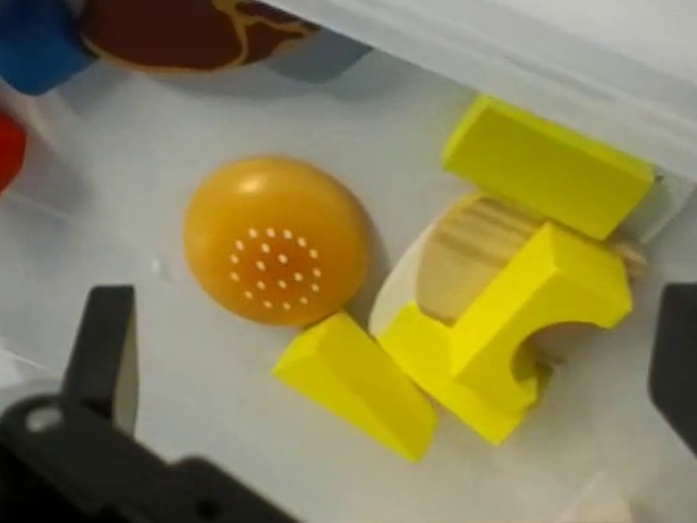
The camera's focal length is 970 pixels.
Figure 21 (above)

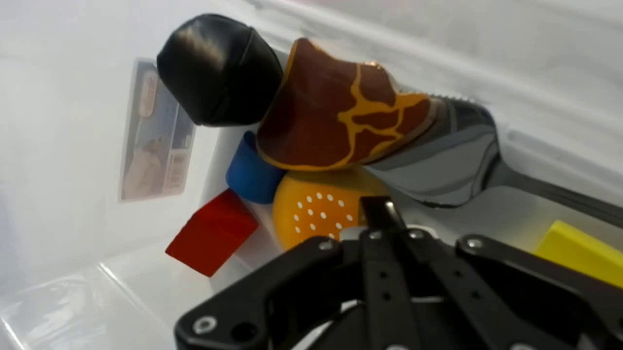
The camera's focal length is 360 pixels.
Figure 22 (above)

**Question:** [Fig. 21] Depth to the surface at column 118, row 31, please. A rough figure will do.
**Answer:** About 31 centimetres.

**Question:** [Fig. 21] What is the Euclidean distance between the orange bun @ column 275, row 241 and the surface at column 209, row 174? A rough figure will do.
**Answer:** That's roughly 4 centimetres.

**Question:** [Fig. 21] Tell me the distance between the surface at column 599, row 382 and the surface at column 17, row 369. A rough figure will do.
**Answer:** The distance is about 25 centimetres.

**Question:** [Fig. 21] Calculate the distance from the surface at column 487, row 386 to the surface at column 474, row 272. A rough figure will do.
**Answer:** Approximately 4 centimetres.

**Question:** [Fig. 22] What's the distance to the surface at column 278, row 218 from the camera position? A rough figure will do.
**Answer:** Maybe 18 centimetres.

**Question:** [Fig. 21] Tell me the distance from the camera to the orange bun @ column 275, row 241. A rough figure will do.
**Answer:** Maybe 35 centimetres.

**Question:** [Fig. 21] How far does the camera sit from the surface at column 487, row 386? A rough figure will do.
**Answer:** Estimated at 36 centimetres.

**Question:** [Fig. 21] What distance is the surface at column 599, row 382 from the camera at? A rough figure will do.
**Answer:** It's 40 centimetres away.

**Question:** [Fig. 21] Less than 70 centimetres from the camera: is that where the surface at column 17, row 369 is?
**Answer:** Yes.

